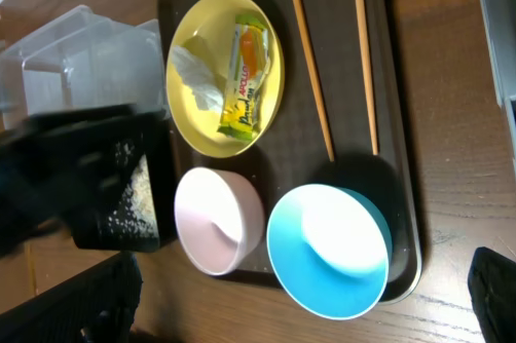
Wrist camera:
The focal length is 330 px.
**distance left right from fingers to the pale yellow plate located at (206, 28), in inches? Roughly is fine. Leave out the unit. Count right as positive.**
-4

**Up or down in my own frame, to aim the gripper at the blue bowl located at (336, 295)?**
down

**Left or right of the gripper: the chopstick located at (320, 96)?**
right

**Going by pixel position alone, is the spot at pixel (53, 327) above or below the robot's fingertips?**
below

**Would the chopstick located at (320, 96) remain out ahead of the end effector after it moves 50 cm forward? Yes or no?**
no

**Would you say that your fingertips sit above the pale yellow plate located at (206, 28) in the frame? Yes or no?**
no

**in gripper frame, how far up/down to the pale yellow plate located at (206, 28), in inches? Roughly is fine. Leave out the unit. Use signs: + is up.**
2

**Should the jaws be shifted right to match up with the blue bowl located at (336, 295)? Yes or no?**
yes

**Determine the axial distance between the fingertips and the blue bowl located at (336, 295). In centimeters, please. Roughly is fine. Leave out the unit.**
16

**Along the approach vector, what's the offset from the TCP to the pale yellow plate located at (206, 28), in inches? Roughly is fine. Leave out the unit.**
14

